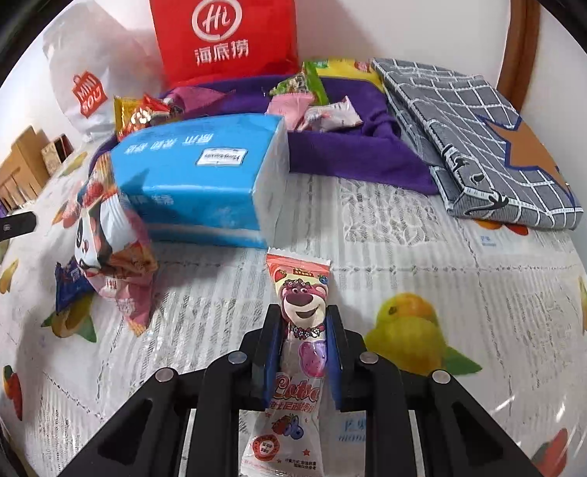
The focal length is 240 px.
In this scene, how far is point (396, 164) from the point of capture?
175mm

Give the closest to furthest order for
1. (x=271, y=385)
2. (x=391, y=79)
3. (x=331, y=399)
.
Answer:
(x=271, y=385)
(x=331, y=399)
(x=391, y=79)

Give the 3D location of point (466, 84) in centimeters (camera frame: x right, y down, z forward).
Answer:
(28.8, -27.0, 26.3)

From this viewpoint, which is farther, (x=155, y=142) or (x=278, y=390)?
(x=155, y=142)

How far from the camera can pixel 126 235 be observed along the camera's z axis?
93 mm

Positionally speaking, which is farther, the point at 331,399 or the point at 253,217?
the point at 253,217

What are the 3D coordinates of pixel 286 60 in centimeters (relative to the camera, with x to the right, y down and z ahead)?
(-1.4, -27.2, 29.2)

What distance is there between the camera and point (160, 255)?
0.510 feet

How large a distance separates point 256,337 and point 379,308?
7.3 centimetres

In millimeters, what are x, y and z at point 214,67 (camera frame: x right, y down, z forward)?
(-131, -281, 303)

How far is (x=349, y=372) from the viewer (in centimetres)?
6.9

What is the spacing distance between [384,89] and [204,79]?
0.293m

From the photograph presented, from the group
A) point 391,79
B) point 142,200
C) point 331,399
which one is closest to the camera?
point 331,399

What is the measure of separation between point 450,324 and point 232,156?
0.158 m

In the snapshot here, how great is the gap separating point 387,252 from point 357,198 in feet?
0.173

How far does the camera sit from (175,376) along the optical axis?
6.3 centimetres

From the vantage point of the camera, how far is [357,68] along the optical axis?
31.5 cm

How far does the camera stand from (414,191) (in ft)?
0.599

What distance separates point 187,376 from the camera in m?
0.068

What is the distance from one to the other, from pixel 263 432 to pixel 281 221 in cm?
13.1

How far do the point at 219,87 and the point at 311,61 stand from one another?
15.7 centimetres

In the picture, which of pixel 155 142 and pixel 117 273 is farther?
pixel 155 142

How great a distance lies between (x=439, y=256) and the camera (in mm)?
143
